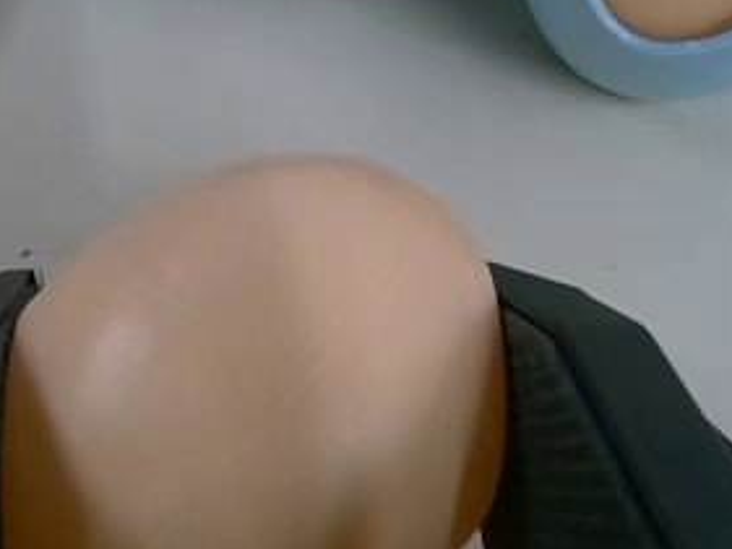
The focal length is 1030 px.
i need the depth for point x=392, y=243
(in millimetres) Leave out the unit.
85

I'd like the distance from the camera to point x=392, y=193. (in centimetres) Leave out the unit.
9.1

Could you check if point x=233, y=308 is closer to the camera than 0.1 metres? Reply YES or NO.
YES

